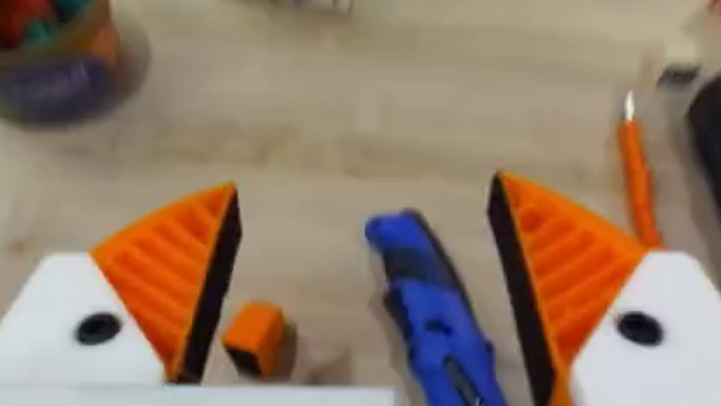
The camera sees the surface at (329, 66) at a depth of 553mm.
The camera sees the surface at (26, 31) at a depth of 465mm.
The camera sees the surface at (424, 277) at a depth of 424mm.
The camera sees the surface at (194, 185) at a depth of 487mm.
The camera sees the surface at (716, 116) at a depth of 493mm.
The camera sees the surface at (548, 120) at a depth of 539mm.
